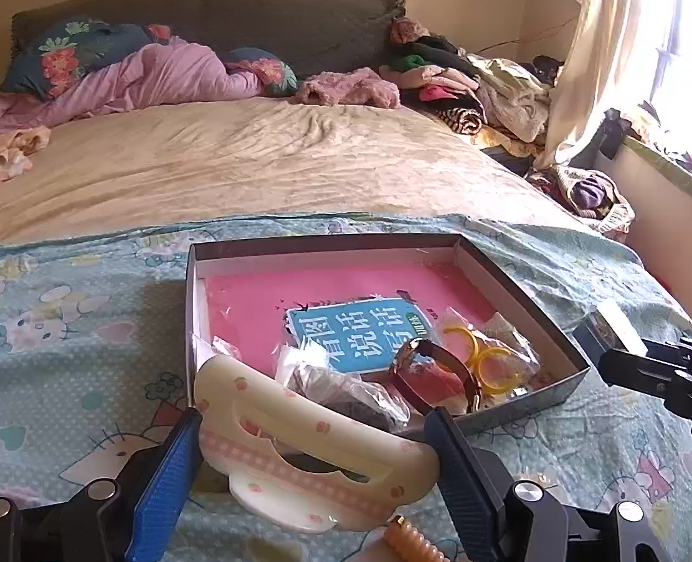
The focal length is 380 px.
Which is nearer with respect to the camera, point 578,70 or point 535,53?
point 578,70

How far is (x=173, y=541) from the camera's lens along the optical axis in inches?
5.89

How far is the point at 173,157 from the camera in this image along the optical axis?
26.30 inches

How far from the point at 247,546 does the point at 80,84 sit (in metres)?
1.462

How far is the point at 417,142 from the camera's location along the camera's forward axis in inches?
39.98

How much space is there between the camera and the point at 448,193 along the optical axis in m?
0.692

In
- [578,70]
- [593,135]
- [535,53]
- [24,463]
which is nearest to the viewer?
[24,463]

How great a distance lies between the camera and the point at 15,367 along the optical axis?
0.682ft

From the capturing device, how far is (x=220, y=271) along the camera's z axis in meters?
0.355

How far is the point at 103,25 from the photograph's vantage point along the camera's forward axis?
3.415 ft

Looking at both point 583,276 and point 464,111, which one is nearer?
point 583,276

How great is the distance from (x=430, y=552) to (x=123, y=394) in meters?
0.224

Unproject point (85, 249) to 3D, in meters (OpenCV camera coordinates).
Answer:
(-0.297, -0.044, 0.367)

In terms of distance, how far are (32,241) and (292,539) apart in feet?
1.541

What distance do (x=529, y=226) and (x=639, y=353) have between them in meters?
0.463

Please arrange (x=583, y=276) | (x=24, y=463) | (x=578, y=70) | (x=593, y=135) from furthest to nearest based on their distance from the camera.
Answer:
(x=593, y=135), (x=578, y=70), (x=583, y=276), (x=24, y=463)

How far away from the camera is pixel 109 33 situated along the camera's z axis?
1.015m

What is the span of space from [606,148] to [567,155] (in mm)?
342

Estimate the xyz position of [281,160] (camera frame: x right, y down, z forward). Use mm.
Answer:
(-116, -227, 686)

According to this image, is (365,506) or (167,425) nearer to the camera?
(365,506)

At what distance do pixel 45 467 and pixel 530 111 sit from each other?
78.53 inches

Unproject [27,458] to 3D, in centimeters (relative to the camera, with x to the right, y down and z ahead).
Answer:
(-20.5, 11.0, 16.4)

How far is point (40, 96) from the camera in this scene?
85.0 cm
